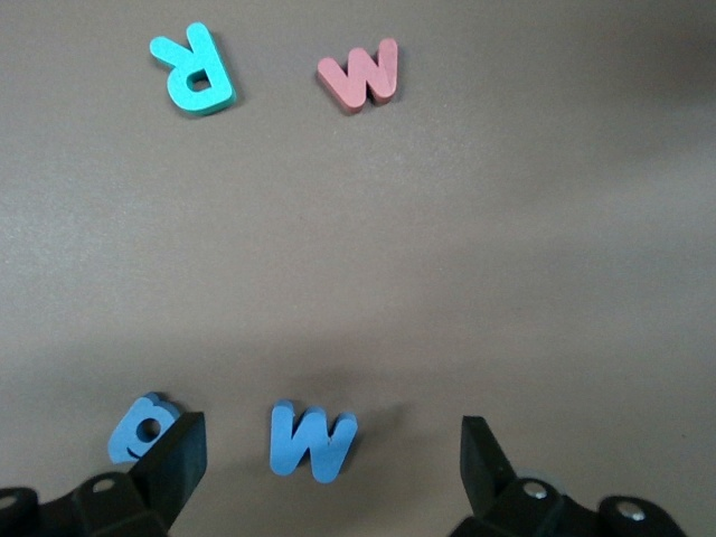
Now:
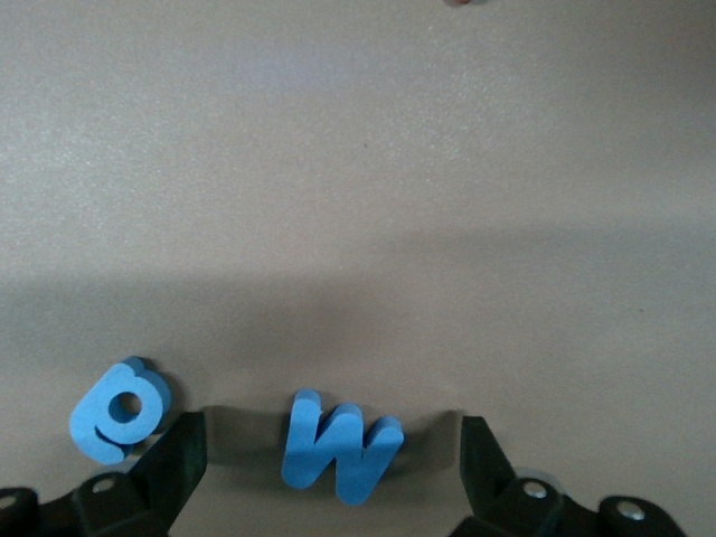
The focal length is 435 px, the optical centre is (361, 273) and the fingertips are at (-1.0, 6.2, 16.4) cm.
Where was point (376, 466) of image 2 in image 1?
[340, 450]
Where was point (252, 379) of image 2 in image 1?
[241, 397]
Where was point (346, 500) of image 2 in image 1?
[321, 479]
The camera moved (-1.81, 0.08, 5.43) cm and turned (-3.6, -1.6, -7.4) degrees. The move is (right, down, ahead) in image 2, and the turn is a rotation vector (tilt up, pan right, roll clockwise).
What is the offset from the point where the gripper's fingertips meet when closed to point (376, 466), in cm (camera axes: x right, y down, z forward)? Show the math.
In image 1: (340, 450)
Lens distortion: small
Corrected for the turn = (340, 450) rotated by (3.6, 1.6, 7.4) degrees = (332, 415)
Disparity in y = 415 − 466 = -51 px
Pixels from centre = 415 − 273 = 142 px
Depth = (focal length × move down − pixels from centre × move ahead) ÷ disparity = (435 × 0.08 − 142 × 5.43) ÷ (-51) = (34.8 − 771.06) ÷ (-51) = -736.26 ÷ (-51) = 14.4 cm
Right of the camera = (x − centre x) × depth ÷ focal length = (376 − 361) × 14.4 ÷ 435 = 0.5 cm
Down from the camera = (y − centre y) × depth ÷ focal length = (466 − 273) × 14.4 ÷ 435 = 6.4 cm
From the fingertips = (right, down, depth) − fingertips = (0.5, 6.4, 14.4) − (-1.0, 6.2, 16.4) = (1.5, 0.2, -2.0) cm
Between the fingers? yes
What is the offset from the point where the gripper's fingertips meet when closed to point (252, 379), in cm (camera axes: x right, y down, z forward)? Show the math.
In image 1: (241, 397)
Lens distortion: small
Corrected for the turn = (241, 397) rotated by (3.6, 1.6, 7.4) degrees = (243, 352)
Disparity in y = 352 − 379 = -27 px
Pixels from centre = 352 − 273 = 79 px
Depth = (focal length × move down − pixels from centre × move ahead) ÷ disparity = (435 × 0.08 − 79 × 5.43) ÷ (-27) = (34.8 − 428.97) ÷ (-27) = -394.17 ÷ (-27) = 14.6 cm
Right of the camera = (x − centre x) × depth ÷ focal length = (252 − 361) × 14.6 ÷ 435 = -3.7 cm
Down from the camera = (y − centre y) × depth ÷ focal length = (379 − 273) × 14.6 ÷ 435 = 3.6 cm
From the fingertips = (right, down, depth) − fingertips = (-3.7, 3.6, 14.6) − (-1.0, 6.2, 16.4) = (-2.7, -2.6, -1.8) cm
Between the fingers? no
